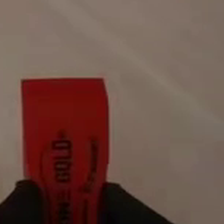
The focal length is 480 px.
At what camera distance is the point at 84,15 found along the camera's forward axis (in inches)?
7.47

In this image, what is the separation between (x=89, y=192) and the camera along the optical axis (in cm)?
10.2

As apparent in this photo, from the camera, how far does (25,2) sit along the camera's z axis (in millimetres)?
191

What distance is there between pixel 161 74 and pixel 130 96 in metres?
0.014

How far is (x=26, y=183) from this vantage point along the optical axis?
0.101 m

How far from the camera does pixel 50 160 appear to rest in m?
0.101

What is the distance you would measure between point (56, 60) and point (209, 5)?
0.202 feet

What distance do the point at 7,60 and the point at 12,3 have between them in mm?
24

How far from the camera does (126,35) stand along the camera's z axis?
188mm

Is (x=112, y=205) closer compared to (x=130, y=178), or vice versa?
(x=112, y=205)

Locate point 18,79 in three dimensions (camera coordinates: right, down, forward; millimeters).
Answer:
(-38, -13, 186)

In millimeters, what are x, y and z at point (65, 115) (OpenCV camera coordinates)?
(-10, 1, 103)

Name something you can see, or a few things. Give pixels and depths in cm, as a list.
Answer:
- tiny red eraser [66,138]: 10.2 cm

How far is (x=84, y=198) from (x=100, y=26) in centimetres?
10.1

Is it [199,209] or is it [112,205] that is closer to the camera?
[112,205]

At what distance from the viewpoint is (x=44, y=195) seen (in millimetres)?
99

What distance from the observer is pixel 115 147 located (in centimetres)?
18.1
